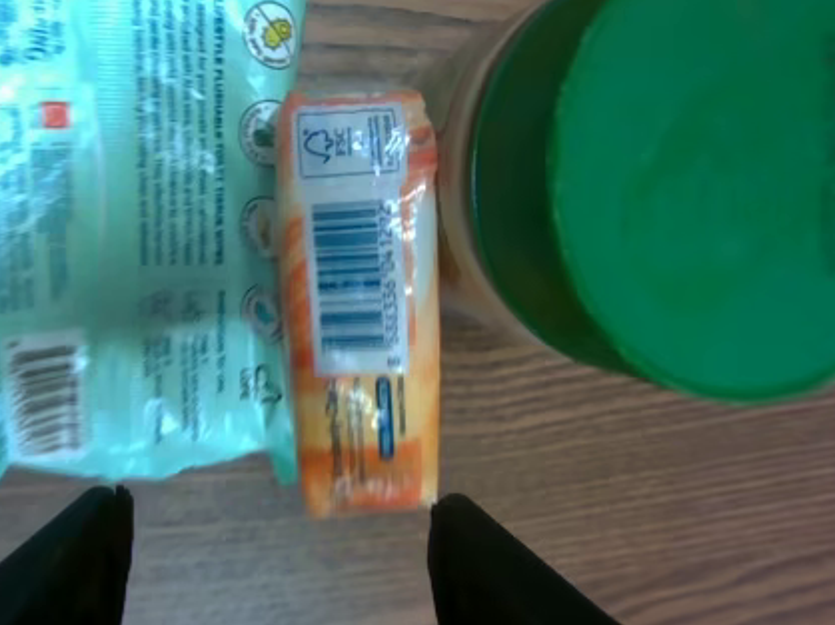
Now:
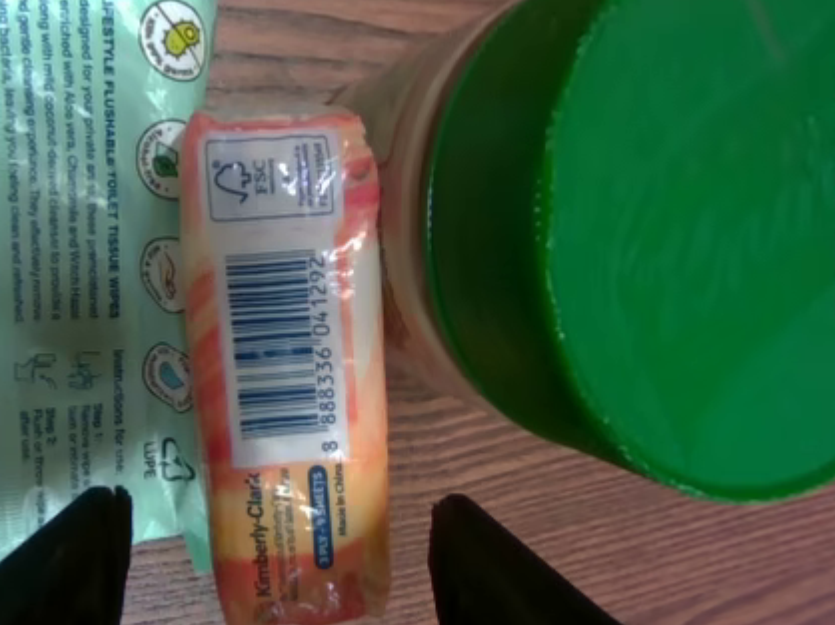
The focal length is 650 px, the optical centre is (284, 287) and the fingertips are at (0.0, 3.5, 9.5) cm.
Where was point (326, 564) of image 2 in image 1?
[388, 456]
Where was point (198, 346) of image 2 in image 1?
[288, 280]
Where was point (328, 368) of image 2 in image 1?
[393, 297]
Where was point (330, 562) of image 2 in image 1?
[391, 455]
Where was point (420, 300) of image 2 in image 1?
[468, 242]
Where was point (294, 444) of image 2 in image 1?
[364, 358]
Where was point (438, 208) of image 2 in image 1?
[481, 165]
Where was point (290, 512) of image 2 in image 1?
[360, 412]
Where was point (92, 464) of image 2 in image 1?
[199, 383]
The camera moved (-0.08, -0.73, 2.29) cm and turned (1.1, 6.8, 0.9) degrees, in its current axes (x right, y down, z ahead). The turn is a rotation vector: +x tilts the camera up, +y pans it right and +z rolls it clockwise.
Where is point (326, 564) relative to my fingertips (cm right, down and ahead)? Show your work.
Match in image 1: (388, 456)
Lens distortion: small
With the camera's turn undone = (388, 456) rotated by (-1.1, -6.8, -0.9) degrees = (313, 466)
Disparity in y = 466 - 564 = -98 px
Pixels from centre = 466 - 287 = 179 px
Depth = (focal length * move down - pixels from centre * move ahead) / disparity = (650 * (-0.73) - 179 * 2.29) / (-98) = (-474.5 - 409.91) / (-98) = -884.41 / (-98) = 9.0 cm
Right of the camera = (x - centre x) * depth / focal length = (326 - 284) * 9.0 / 650 = 0.6 cm
Down from the camera = (y - centre y) * depth / focal length = (564 - 287) * 9.0 / 650 = 3.8 cm
From the fingertips = (right, down, depth) - fingertips = (0.6, 3.8, 9.0) - (0.0, 3.5, 9.5) = (0.6, 0.3, -0.5) cm
Would closing now pinch that exact spot? yes
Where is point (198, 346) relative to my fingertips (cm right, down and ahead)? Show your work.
Match in image 1: (288, 280)
Lens distortion: small
With the camera's turn undone = (288, 280) rotated by (-1.1, -6.8, -0.9) degrees = (211, 293)
Disparity in y = 293 - 346 = -53 px
Pixels from centre = 293 - 287 = 6 px
Depth = (focal length * move down - pixels from centre * move ahead) / disparity = (650 * (-0.73) - 6 * 2.29) / (-53) = (-474.5 - 13.74) / (-53) = -488.24 / (-53) = 9.2 cm
Right of the camera = (x - centre x) * depth / focal length = (198 - 284) * 9.2 / 650 = -1.2 cm
Down from the camera = (y - centre y) * depth / focal length = (346 - 287) * 9.2 / 650 = 0.8 cm
From the fingertips = (right, down, depth) - fingertips = (-1.2, 0.8, 9.2) - (0.0, 3.5, 9.5) = (-1.2, -2.7, -0.3) cm
Would closing now pinch that exact spot? no
